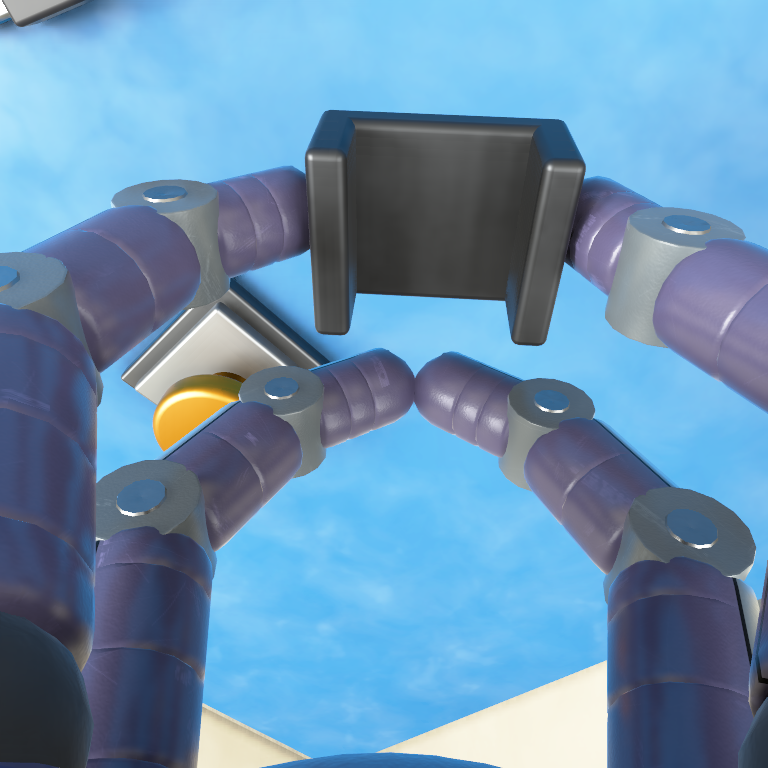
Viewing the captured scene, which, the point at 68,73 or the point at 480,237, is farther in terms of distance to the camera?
the point at 68,73

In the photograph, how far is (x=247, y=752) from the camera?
2026 mm

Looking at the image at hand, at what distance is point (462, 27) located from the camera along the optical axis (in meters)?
0.219

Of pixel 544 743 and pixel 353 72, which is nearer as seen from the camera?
pixel 353 72

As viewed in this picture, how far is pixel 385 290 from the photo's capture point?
153mm

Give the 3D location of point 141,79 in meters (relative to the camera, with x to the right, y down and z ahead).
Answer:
(-0.091, -0.114, 0.234)

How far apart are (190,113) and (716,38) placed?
0.627 ft

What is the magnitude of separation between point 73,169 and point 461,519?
0.859ft

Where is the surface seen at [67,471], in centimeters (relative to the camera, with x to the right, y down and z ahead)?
(-3.2, 0.9, 6.4)

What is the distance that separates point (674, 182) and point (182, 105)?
193 millimetres

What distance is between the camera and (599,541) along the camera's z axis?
4.65 inches

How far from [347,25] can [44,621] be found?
224mm

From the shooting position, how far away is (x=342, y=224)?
12.3 centimetres

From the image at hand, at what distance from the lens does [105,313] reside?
0.094 metres

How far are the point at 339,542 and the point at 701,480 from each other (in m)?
0.207

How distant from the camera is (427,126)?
0.128 meters

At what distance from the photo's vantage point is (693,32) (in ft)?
0.709

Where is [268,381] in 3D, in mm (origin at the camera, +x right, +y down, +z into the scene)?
(-27, -1, 145)

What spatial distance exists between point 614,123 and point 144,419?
0.857ft

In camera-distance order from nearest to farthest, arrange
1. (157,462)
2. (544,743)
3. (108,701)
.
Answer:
(108,701), (157,462), (544,743)

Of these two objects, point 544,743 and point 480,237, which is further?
point 544,743

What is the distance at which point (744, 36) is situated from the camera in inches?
8.50

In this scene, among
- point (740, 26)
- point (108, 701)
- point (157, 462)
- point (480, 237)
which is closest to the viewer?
point (108, 701)
